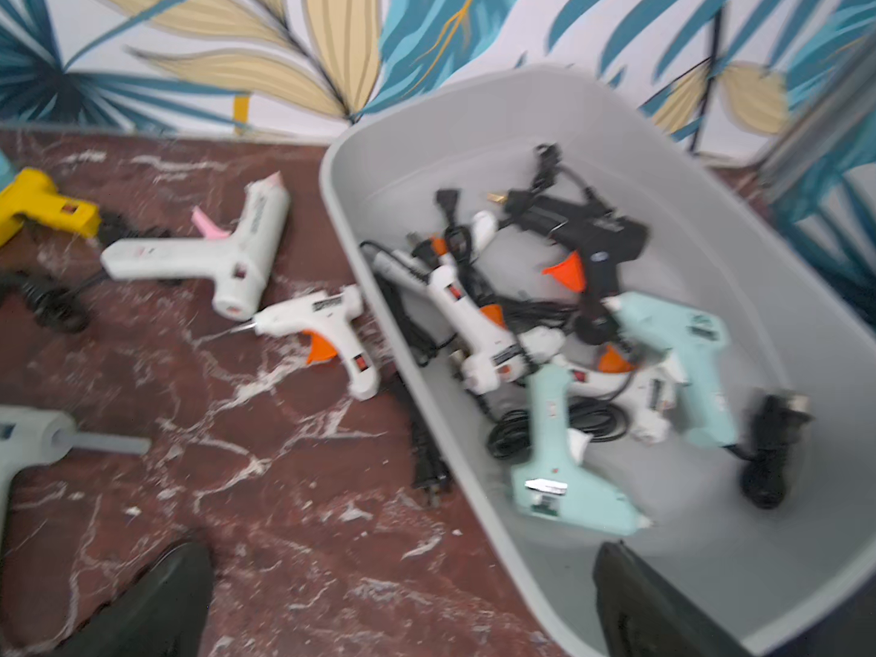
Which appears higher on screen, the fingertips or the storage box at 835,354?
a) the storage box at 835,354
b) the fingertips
a
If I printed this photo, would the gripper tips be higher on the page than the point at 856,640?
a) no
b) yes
b
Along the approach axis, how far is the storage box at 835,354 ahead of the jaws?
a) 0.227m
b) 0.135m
a
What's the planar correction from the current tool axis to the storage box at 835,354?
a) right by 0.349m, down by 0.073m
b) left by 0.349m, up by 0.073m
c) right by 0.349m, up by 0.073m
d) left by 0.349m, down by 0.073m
a
